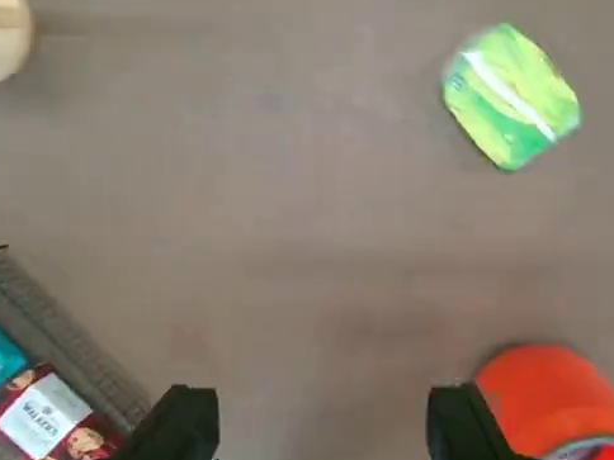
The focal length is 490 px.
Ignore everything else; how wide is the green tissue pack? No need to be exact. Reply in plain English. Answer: Best guess: 12 centimetres.
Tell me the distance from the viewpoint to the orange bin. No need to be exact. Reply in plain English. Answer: About 44 centimetres from the camera.
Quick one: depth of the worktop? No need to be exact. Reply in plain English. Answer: Roughly 59 centimetres.
